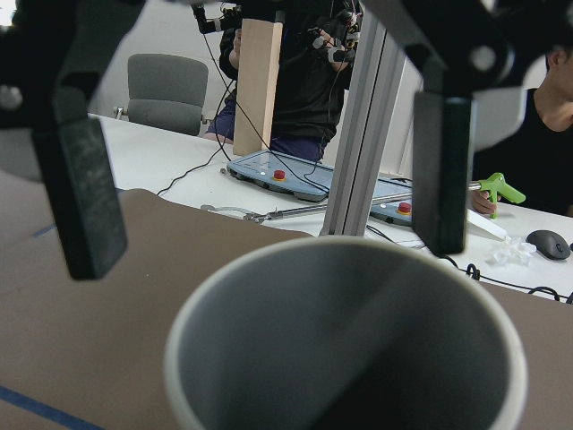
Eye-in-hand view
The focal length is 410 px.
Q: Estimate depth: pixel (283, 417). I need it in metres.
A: about 0.149 m
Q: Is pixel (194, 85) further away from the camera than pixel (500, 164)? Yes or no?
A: yes
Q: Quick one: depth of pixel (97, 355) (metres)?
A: about 0.395 m
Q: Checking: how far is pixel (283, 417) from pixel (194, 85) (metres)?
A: about 2.363 m
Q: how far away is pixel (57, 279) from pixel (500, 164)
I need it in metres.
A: about 1.274 m
